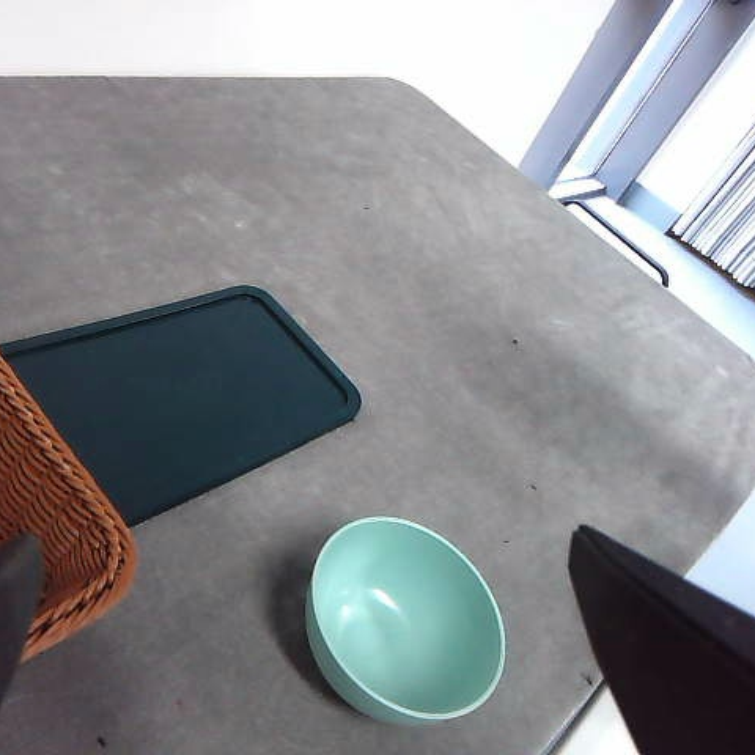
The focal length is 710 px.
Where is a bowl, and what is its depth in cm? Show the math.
Location: (403, 622)
Endpoints: (405, 521), (405, 722)
Apparent span = 722 − 521 = 201 px
True span ≈ 12.1 cm
Distance = focal length × true span ÷ apparent span = 710 × 12.1 ÷ 201 = 42.7 cm
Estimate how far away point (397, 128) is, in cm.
103.3
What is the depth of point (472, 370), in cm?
68.7
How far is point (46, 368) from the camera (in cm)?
49.9
